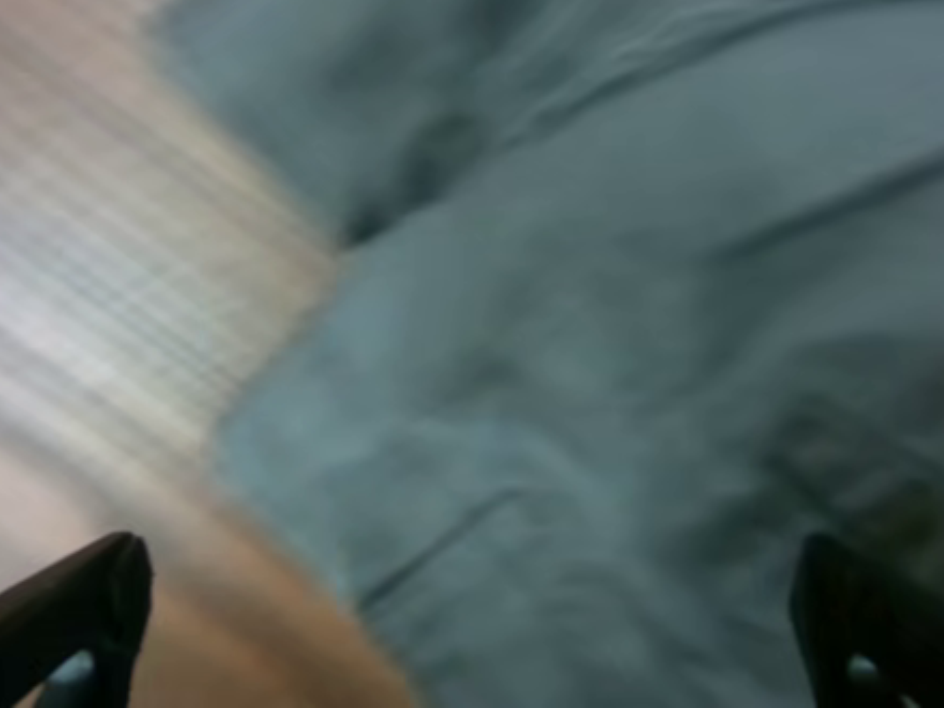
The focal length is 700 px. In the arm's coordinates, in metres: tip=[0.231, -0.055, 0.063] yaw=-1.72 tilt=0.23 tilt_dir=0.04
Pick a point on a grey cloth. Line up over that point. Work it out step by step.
Grey cloth: at (728, 181)
Spot straight below the gripper: (486, 389)
Gap right in the image: about 0.054 m
Gap up in the image: about 0.052 m
Image right, in the arm's axes = (cos(yaw), sin(yaw)) = (cos(-1.72), sin(-1.72)) = (-0.149, -0.989)
Image up, in the arm's axes = (-sin(yaw), cos(yaw)) = (0.989, -0.149)
Move = gap right * image right + gap up * image up = 0.054 * (-0.149, -0.989) + 0.052 * (0.989, -0.149) = (0.043, -0.061) m
Goal = tip + move = (0.231, -0.055) + (0.043, -0.061) = (0.274, -0.116) m
Distance to move = sqrt(0.043^2 + (-0.061)^2) = 0.075 m
Lined up already (within 0.02 m)? 0.075 >= 0.02, so no
